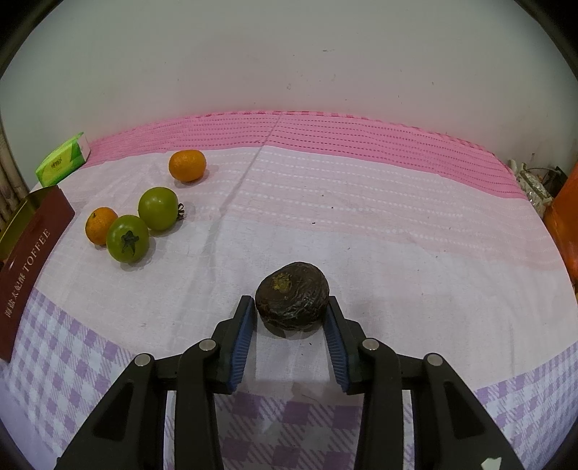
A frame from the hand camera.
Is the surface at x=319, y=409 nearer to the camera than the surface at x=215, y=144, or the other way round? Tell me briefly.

The surface at x=319, y=409, I think.

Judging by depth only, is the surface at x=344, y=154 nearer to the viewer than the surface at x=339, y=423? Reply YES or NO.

NO

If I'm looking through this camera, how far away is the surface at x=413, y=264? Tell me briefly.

Somewhere near 0.14 m.

